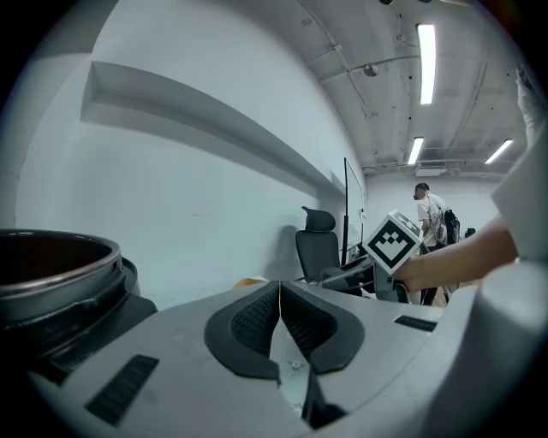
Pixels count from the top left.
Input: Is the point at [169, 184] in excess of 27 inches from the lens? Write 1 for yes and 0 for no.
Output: 0
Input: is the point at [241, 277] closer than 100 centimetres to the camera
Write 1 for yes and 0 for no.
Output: 1
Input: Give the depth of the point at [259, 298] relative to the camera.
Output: 7.9 centimetres
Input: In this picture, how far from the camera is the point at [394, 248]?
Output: 14.2 centimetres
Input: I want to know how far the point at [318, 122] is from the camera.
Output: 100.7 centimetres
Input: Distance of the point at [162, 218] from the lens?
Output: 38.2 centimetres
